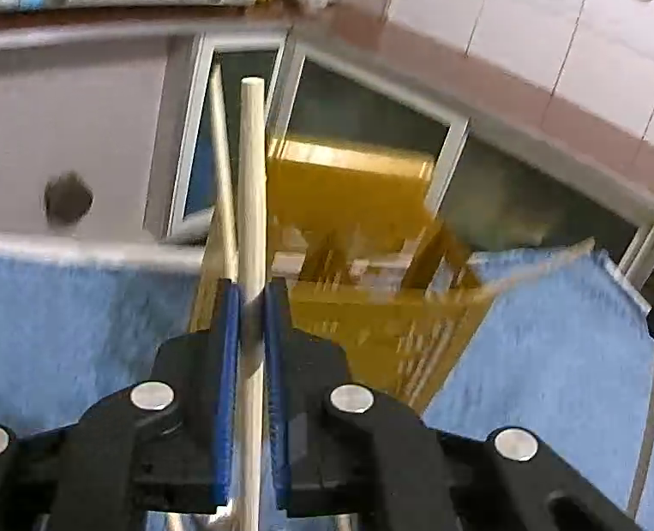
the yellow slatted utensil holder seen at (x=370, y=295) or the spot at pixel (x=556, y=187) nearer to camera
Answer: the yellow slatted utensil holder seen at (x=370, y=295)
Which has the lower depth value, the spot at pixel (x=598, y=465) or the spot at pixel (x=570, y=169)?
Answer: the spot at pixel (x=598, y=465)
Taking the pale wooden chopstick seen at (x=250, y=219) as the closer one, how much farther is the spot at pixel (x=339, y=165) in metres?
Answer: 0.170 meters
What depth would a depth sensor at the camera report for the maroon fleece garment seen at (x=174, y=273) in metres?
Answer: not in frame
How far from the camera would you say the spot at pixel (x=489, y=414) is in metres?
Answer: 0.396 meters
